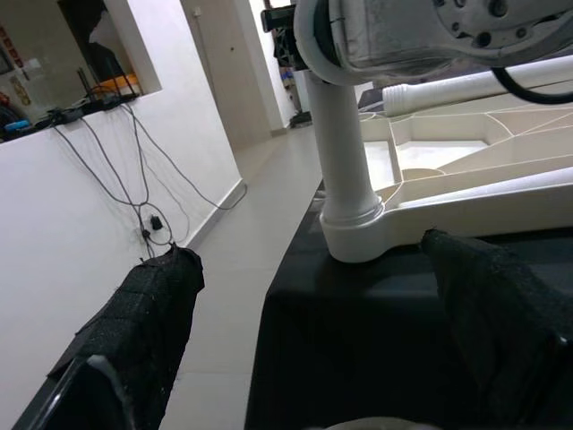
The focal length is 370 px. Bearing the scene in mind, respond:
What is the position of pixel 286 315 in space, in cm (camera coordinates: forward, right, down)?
(25.5, -0.1, 7.3)

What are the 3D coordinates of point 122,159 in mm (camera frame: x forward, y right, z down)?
(1401, -640, -200)

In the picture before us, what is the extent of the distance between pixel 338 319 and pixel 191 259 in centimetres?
16.5

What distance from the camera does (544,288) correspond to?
0.216ft

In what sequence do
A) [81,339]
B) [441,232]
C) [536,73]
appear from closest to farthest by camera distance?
[81,339] < [441,232] < [536,73]

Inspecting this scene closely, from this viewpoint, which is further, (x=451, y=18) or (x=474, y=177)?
(x=474, y=177)

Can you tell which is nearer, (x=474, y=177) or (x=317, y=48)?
(x=317, y=48)

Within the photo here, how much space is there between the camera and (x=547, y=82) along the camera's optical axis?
1.363 feet

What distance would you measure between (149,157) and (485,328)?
1.614 metres

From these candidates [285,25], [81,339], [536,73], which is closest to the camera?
[81,339]

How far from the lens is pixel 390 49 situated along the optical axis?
0.554 ft

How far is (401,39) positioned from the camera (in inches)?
6.48

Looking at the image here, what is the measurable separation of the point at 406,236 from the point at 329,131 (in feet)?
0.321

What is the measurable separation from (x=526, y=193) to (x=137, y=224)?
1.420 meters

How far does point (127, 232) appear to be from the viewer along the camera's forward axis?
1388 mm

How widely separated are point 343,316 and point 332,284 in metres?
0.025

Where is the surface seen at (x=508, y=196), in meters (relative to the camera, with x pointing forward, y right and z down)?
(0.244, 0.149, -0.010)

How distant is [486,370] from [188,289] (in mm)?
69

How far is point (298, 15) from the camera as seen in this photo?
0.189 metres

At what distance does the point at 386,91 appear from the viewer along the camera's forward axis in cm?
48.6

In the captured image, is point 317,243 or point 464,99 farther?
point 464,99

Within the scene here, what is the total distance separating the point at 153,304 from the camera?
0.071 meters

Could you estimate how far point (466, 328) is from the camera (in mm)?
80
